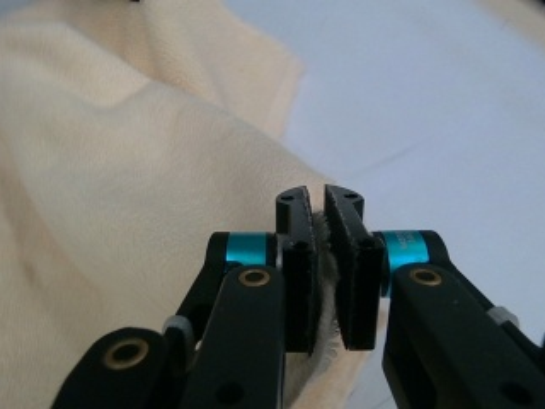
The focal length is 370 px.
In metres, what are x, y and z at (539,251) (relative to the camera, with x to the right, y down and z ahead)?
(0.162, 0.029, 0.222)

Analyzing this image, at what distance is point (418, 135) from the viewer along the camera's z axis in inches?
10.54

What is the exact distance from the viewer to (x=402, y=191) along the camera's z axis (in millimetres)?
243

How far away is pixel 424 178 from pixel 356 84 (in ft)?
0.32

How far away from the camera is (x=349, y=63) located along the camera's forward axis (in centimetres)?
30.9

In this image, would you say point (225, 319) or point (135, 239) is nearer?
point (225, 319)

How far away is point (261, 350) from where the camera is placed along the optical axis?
5.5 cm

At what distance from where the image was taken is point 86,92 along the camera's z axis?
8.91 inches

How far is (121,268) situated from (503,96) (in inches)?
11.92

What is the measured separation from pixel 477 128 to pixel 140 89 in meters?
0.24

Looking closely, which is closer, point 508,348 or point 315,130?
point 508,348

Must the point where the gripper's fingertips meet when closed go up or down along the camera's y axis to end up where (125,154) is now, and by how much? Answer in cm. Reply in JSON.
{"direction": "up", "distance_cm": 3.5}

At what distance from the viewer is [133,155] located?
209 millimetres

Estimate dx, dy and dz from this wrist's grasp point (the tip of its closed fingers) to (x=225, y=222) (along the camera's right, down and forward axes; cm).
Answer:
(-3.3, 0.2, 7.1)

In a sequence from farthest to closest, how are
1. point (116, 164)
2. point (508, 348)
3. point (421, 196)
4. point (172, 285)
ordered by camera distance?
point (421, 196)
point (116, 164)
point (172, 285)
point (508, 348)

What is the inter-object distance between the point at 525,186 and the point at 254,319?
256 mm

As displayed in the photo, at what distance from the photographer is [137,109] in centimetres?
22.0

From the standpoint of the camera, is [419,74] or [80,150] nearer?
[80,150]

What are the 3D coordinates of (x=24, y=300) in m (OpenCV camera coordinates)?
(-0.137, 0.053, 0.205)

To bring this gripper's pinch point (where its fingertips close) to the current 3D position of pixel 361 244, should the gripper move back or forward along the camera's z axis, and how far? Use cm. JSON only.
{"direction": "back", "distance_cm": 2.9}

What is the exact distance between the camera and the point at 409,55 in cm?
31.5

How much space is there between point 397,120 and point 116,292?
0.727ft

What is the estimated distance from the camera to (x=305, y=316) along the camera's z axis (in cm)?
8.4

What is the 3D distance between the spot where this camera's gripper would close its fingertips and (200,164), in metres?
0.10

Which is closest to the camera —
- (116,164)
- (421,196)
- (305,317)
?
(305,317)

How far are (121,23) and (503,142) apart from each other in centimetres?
28.9

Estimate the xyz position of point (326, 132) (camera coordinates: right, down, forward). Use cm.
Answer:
(3.9, -5.3, 27.0)
